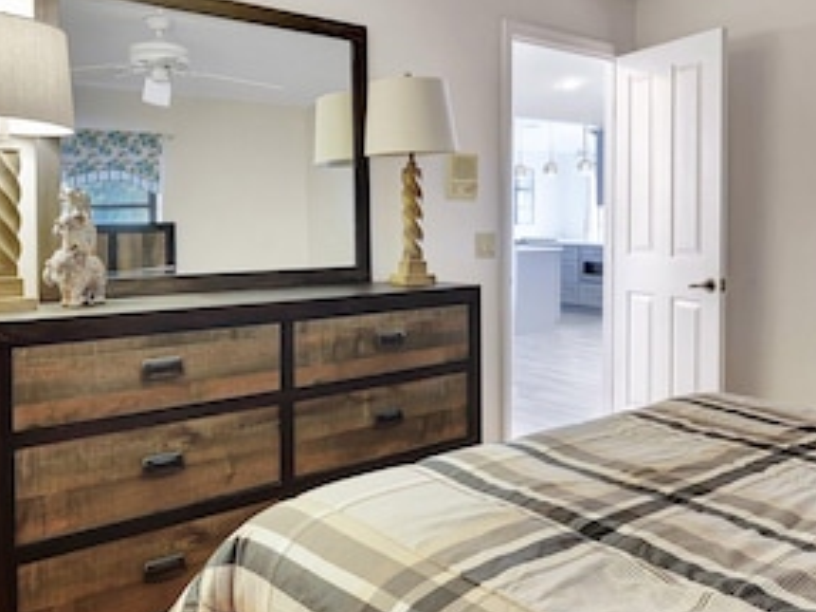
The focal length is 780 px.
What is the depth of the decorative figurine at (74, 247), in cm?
214.3
